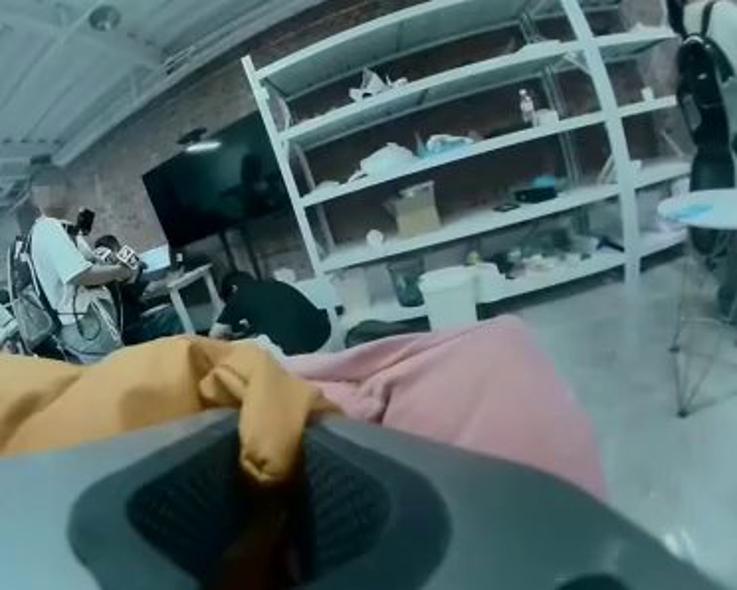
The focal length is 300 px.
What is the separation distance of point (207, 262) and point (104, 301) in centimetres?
170.6

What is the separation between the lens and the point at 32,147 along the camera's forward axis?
1685mm

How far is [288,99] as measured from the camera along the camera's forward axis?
1.967 metres

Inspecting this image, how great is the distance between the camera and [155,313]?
1769 millimetres

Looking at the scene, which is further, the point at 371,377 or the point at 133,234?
the point at 133,234

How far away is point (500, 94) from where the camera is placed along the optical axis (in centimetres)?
196.5

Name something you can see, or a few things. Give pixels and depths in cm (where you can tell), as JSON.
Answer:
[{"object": "armchair", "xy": [458, 383], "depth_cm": 21.4}, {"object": "cushion", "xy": [62, 391]}]

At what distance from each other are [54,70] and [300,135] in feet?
7.468

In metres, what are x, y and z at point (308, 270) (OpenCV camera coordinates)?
(-0.497, -0.203, 2.474)

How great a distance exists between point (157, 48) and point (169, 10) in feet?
1.524

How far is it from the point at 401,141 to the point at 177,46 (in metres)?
2.209

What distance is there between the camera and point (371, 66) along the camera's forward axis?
6.203ft

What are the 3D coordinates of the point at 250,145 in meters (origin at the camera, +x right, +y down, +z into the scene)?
(-0.757, -1.024, 1.763)

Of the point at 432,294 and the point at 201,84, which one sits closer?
the point at 432,294

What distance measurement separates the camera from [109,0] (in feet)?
3.030

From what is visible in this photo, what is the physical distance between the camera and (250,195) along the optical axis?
192.2cm

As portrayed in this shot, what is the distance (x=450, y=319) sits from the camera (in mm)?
1701

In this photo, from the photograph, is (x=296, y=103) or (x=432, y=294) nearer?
(x=432, y=294)
